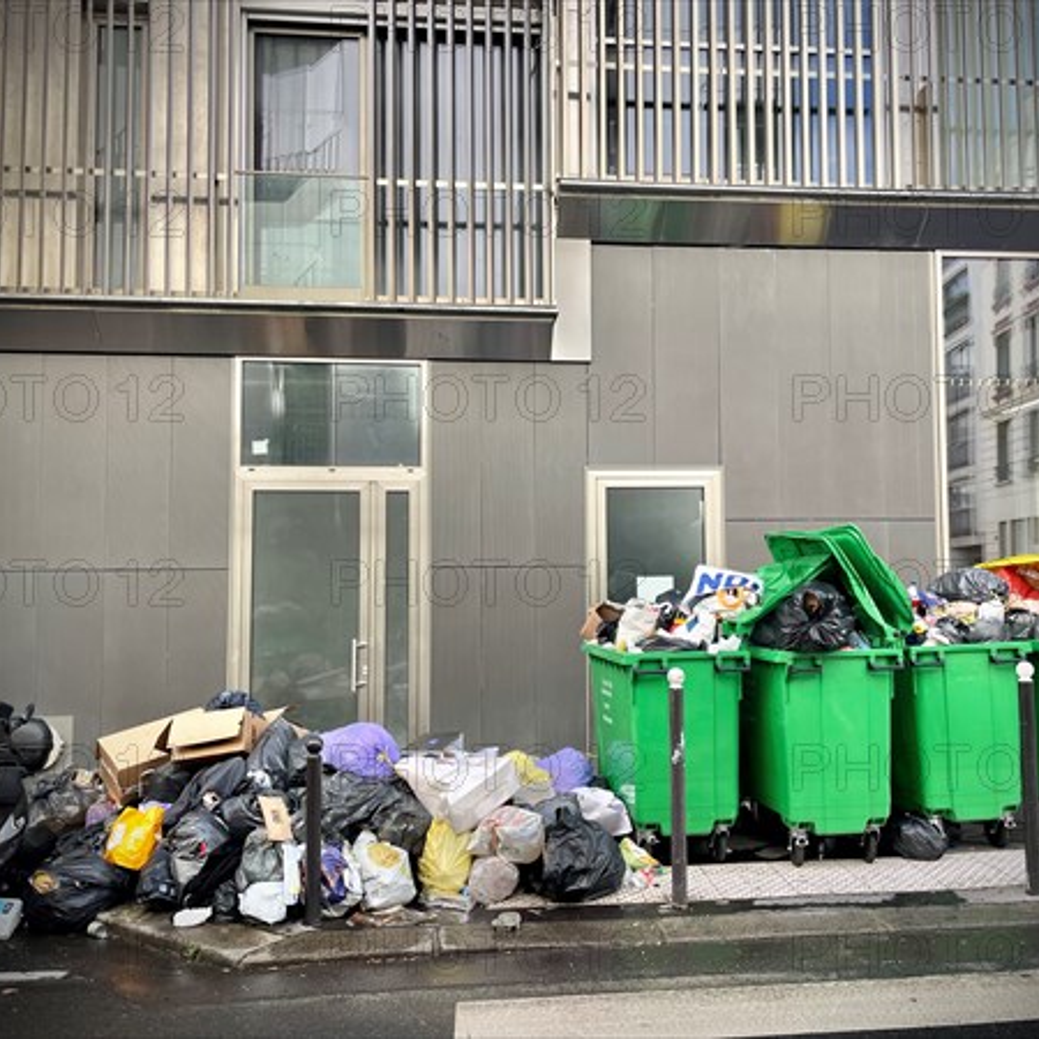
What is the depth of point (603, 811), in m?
5.969
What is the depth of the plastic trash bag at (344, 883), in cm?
516.4
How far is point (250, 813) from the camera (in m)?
5.402
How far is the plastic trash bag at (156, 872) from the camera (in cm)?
512.9
